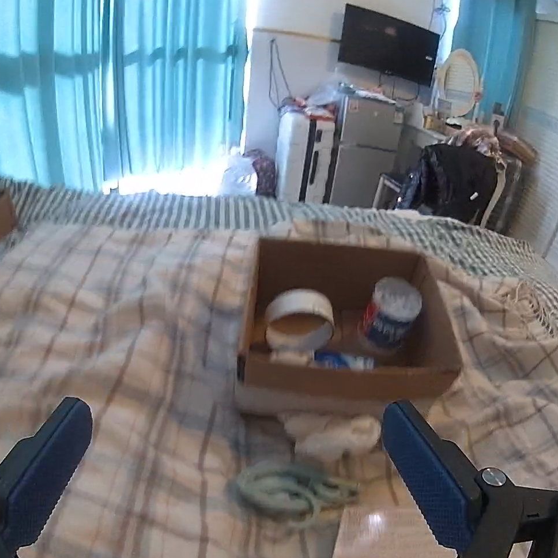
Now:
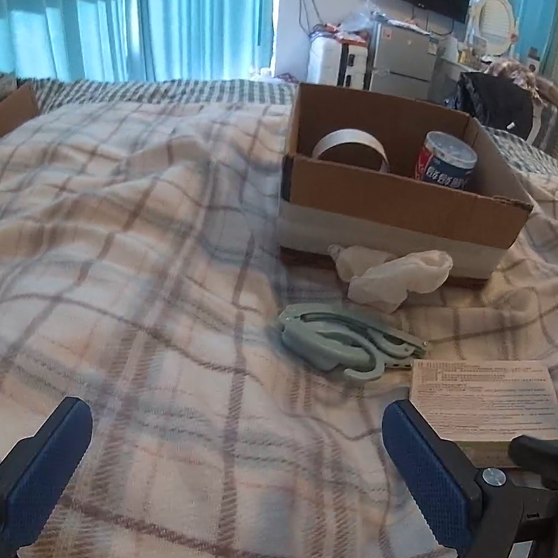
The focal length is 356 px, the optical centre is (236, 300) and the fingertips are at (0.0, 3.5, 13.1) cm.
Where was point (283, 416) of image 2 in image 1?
out of view
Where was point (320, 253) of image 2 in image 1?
[272, 415]
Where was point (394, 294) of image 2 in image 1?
[331, 455]
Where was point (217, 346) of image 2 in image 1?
[187, 517]
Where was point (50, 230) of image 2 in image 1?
[45, 409]
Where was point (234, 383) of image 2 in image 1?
[200, 548]
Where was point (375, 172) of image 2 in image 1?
[317, 360]
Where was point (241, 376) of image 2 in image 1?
[205, 542]
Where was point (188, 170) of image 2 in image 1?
[158, 333]
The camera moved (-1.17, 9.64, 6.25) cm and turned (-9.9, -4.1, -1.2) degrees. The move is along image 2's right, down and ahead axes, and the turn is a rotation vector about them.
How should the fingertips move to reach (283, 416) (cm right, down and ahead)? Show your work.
Match in image 1: out of view, so can't triangulate
Estimated depth ≈ 16.6 cm
Right of the camera ≈ 2.3 cm
Down from the camera ≈ 5.7 cm
Offset = (right, down, depth) − fingertips = (2.3, 5.7, 16.6) − (0.0, 3.5, 13.1) = (2.3, 2.2, 3.5) cm
Would the fingertips close on that exact spot? no
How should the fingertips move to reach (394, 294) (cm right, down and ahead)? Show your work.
Match in image 1: (331, 455)
Lens distortion: too large to triangulate
Estimated depth ≈ 24.4 cm
Right of the camera ≈ 11.7 cm
Down from the camera ≈ -0.5 cm
Offset = (right, down, depth) − fingertips = (11.7, -0.5, 24.4) − (0.0, 3.5, 13.1) = (11.7, -4.0, 11.3) cm
Would the fingertips close on that exact spot? no
